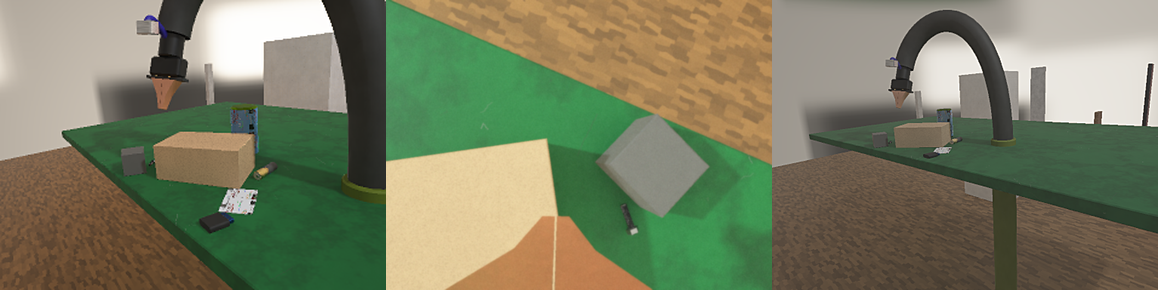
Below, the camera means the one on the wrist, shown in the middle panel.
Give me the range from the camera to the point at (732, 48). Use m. 1.331 metres.
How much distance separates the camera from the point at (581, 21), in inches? 48.9 inches.
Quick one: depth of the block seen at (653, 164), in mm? 246 millimetres.
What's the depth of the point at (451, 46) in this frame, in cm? 27.4 centimetres.
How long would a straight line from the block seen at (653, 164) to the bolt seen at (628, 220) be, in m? 0.064 metres.
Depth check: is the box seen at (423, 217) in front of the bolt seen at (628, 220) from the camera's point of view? Yes.
